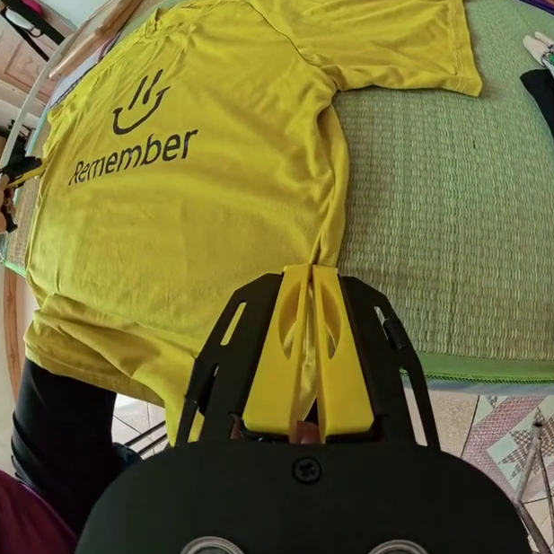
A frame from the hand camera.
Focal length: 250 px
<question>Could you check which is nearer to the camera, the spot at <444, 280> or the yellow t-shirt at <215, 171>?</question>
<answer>The spot at <444, 280>.</answer>
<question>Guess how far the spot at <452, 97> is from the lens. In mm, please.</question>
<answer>154 mm.</answer>
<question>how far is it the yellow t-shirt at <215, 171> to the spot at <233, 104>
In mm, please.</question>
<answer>82 mm.</answer>
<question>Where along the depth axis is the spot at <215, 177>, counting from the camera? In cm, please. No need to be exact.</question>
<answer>22 cm.</answer>
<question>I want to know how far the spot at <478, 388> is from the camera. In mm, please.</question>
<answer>140 mm.</answer>
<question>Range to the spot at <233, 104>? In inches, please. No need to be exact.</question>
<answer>9 in.</answer>
